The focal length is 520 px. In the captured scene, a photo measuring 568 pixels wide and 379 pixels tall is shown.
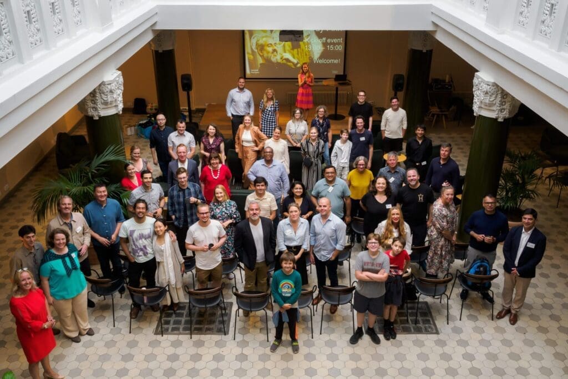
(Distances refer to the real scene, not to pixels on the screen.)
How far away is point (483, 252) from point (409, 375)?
2.11 meters

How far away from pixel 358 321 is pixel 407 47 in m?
11.1

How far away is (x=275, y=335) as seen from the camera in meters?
6.79

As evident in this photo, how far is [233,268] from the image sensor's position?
7.49 metres

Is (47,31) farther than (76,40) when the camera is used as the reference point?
No

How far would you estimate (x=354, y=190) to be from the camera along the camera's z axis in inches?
331

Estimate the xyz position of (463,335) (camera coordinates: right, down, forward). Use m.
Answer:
(2.44, 1.97, 7.04)

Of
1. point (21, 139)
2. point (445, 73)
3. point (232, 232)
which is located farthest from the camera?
point (445, 73)

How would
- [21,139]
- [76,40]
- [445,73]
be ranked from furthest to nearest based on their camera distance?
[445,73], [76,40], [21,139]

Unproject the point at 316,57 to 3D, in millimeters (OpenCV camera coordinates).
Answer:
(991, -4031, 15883)

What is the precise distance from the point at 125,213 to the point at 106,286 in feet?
4.69

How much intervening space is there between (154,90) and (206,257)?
429 inches

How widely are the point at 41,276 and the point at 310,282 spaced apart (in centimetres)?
380

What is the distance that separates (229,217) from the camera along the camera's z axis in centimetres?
736

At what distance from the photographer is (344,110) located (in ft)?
51.7

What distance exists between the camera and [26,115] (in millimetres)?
4656

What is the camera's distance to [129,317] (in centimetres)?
738

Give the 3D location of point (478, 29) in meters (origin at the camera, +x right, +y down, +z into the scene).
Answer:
(2.71, -2.22, 7.22)

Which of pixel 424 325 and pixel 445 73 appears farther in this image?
pixel 445 73

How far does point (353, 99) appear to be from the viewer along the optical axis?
54.0 ft

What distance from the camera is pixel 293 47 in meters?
15.7

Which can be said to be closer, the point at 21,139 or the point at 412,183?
the point at 21,139

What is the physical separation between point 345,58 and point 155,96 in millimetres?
6174
